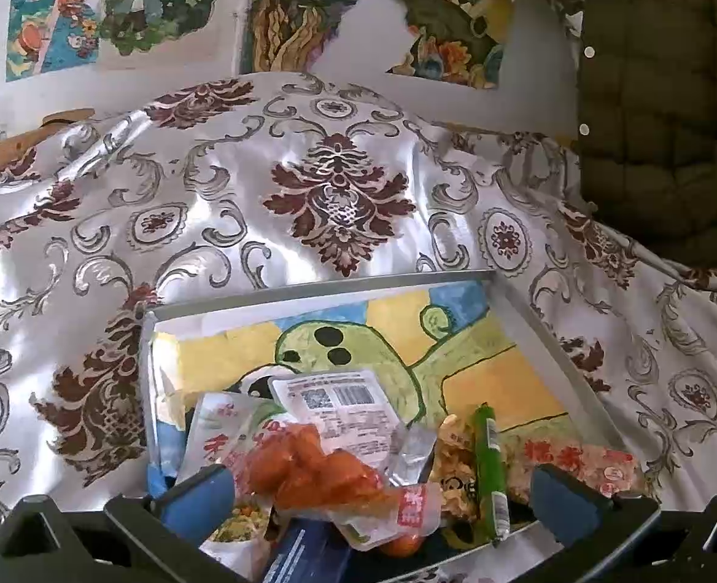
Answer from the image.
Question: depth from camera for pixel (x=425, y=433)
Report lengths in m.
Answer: Approximately 0.350 m.

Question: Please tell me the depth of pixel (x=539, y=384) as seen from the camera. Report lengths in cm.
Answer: Approximately 41.3 cm.

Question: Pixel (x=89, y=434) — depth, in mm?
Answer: Approximately 312 mm.

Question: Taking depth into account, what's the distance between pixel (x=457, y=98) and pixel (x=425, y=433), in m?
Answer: Approximately 0.806 m.

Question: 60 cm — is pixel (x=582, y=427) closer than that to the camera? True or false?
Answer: True.

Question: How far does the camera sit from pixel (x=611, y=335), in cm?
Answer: Approximately 47.5 cm.

